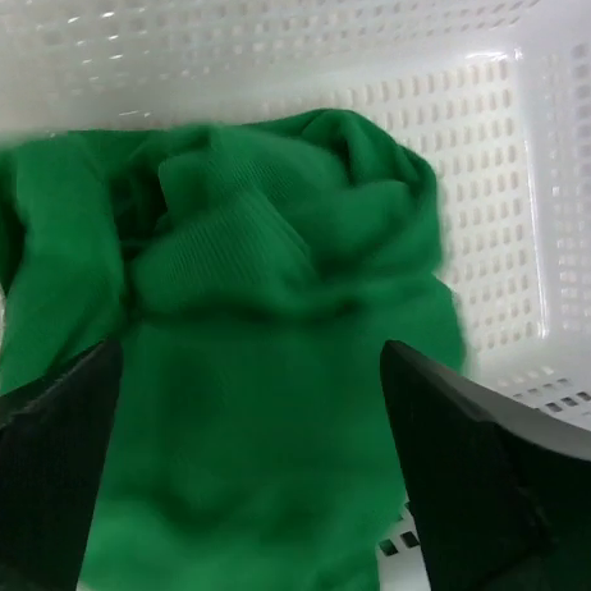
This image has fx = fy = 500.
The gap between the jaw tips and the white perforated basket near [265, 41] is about 0.149 meters.
